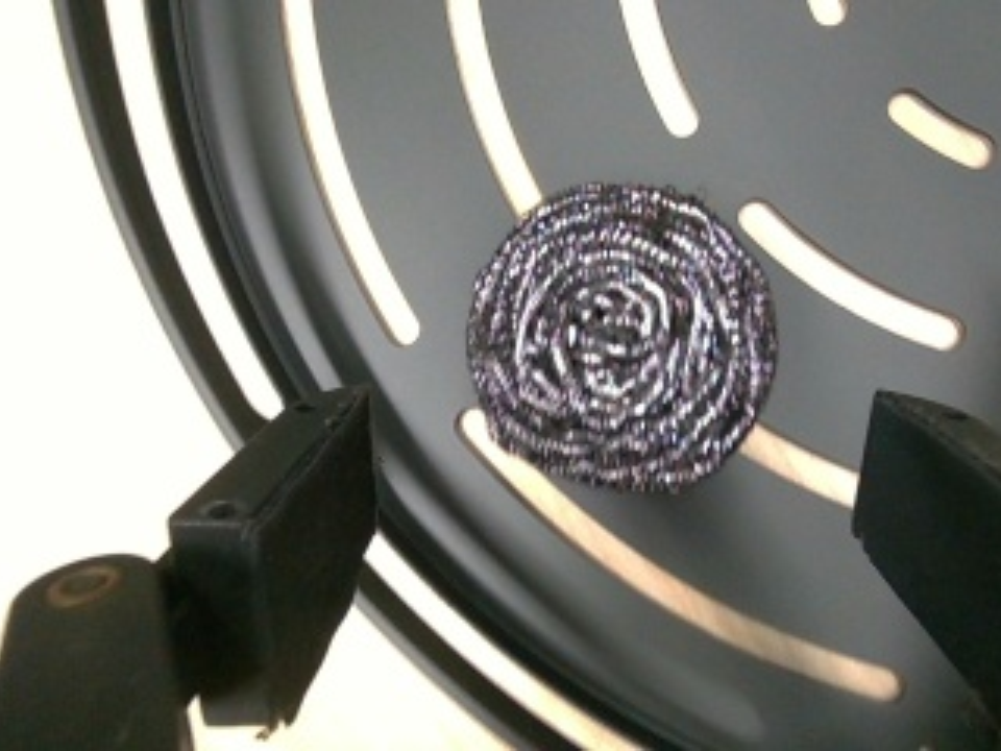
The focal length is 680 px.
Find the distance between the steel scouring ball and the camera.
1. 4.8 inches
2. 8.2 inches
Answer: 1
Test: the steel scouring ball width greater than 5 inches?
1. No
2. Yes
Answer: 1
